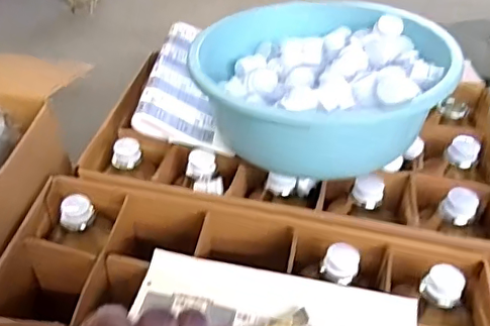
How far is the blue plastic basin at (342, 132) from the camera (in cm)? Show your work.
Opposite edges: (188, 71), (463, 62)
Physical size ≈ 41.3 cm
Apparent size = √((463 - 188)² + (71 - 62)²) = 275 px
Focal length ≈ 570 px
Depth = focal length · physical size / apparent size = 570 · 41.3 / 275 = 85.6 cm
